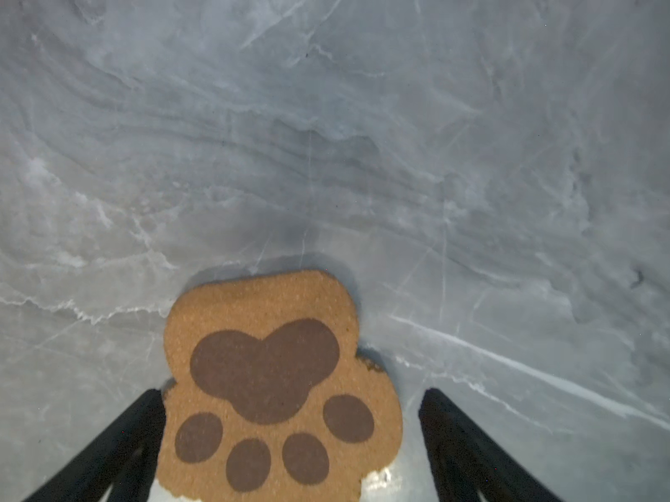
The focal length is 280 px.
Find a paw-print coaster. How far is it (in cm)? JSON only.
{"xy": [273, 382], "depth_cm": 13.0}
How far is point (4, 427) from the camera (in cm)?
13.6
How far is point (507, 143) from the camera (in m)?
0.136
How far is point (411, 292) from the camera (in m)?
0.136
